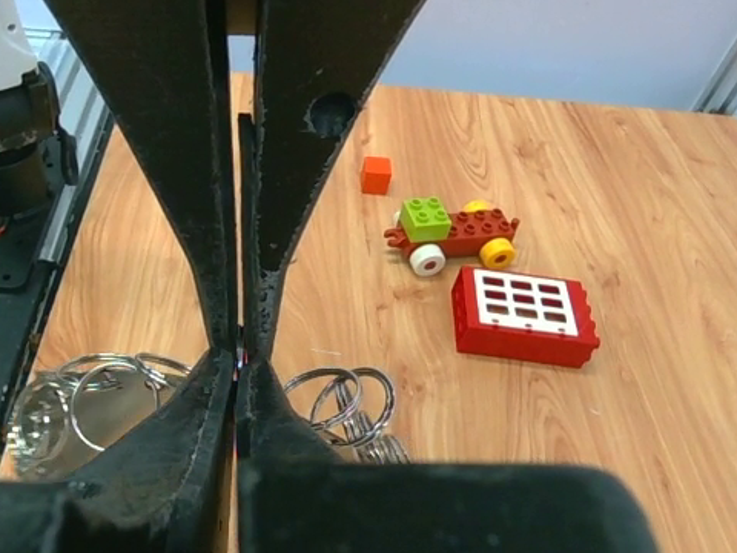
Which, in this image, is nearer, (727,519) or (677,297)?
(727,519)

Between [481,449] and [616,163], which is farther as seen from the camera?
[616,163]

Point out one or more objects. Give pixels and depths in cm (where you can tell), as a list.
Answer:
- orange cube (375, 174): 62.5 cm
- small toy car (450, 231): 57.0 cm
- keyring (89, 397)

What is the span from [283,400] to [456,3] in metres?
0.743

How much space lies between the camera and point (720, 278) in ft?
2.097

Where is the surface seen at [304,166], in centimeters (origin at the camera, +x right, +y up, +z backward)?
(-1.1, 1.8, -10.8)

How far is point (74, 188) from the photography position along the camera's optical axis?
1.864 feet

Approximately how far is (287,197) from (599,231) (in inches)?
23.28

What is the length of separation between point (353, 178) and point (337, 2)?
0.569m

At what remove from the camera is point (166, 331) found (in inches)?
18.99

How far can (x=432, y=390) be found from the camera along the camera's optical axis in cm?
49.4

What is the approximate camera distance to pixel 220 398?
0.369 feet

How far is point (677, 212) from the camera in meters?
0.700

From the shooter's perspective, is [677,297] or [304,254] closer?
[304,254]

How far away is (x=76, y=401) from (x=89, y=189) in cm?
23.4

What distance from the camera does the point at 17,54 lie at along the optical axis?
0.417 m

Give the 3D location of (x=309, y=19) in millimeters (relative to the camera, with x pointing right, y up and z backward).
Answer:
(-8, 32, -82)

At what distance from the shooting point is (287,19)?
3.23 inches
